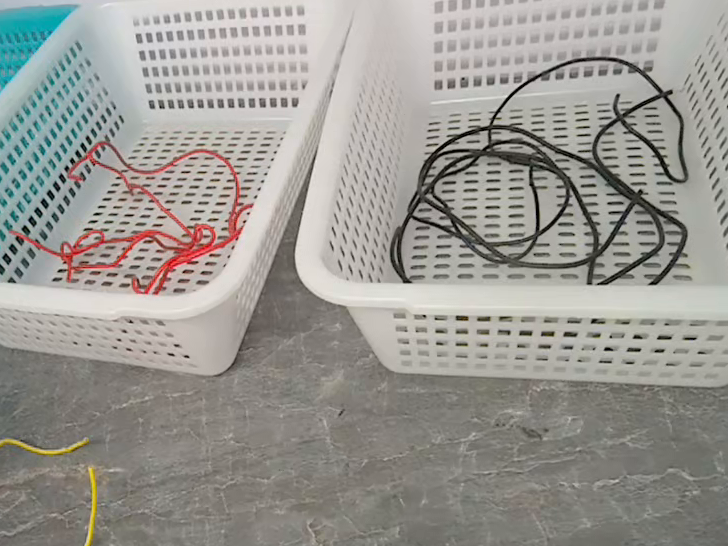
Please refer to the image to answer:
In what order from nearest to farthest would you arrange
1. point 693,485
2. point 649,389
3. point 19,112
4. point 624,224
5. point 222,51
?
point 693,485 < point 649,389 < point 624,224 < point 19,112 < point 222,51

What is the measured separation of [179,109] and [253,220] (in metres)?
0.31

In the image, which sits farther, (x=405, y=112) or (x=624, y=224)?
(x=405, y=112)

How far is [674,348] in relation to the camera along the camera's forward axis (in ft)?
1.19

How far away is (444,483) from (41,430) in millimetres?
269

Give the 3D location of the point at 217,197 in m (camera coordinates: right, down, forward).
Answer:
(-0.126, -0.057, 0.567)

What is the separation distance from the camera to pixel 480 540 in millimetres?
350

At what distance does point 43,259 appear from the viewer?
0.52m

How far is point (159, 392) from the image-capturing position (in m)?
0.44

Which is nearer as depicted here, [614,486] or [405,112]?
[614,486]

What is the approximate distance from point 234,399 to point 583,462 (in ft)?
0.68

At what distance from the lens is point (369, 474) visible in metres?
0.38

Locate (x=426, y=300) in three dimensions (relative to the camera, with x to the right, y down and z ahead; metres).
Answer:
(0.026, 0.014, 0.326)

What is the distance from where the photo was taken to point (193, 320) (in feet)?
1.21

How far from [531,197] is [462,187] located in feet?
0.16

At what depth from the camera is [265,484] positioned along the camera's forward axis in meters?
0.38

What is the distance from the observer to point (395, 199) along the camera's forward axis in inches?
19.90

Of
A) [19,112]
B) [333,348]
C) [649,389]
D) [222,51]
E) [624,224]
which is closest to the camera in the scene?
[649,389]

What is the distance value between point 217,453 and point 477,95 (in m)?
0.36

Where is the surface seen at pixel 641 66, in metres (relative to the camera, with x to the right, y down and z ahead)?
(0.202, -0.140, 0.587)

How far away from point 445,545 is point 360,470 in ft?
0.20

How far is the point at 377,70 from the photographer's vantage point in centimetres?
51.3

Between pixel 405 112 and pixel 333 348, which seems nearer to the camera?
pixel 333 348
